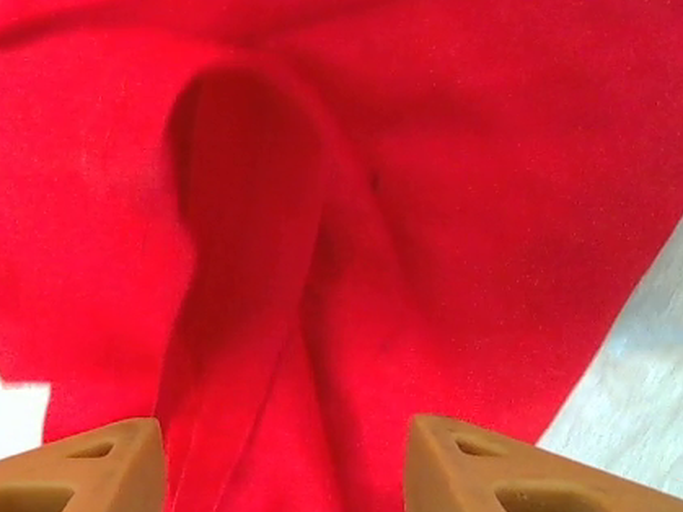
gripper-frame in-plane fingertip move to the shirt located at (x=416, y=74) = 2.5 centimeters to the right and 4.1 centimeters up
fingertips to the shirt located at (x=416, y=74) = 7.5 centimeters
